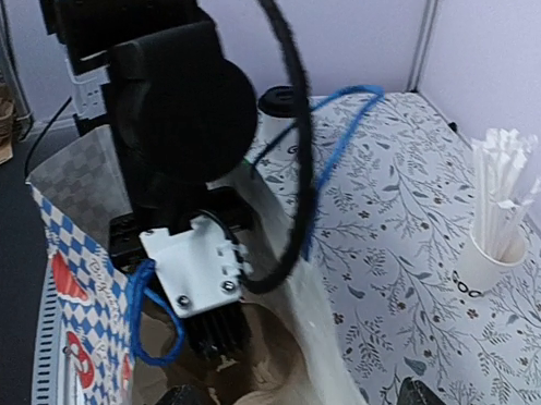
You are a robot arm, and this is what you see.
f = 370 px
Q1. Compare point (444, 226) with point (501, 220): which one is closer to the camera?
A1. point (501, 220)

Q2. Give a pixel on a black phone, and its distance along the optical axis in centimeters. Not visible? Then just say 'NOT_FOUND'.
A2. NOT_FOUND

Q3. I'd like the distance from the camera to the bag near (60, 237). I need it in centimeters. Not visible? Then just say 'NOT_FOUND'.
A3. 25.2

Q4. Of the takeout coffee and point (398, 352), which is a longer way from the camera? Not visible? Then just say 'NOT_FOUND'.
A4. takeout coffee

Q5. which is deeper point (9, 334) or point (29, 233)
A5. point (29, 233)

